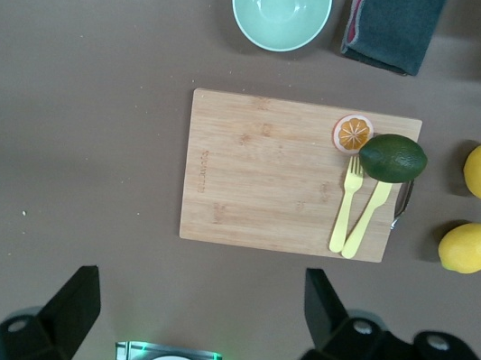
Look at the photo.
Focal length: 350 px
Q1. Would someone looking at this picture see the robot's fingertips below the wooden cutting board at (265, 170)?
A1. Yes.

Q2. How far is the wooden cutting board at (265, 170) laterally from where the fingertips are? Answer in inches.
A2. Right 2.7 inches.

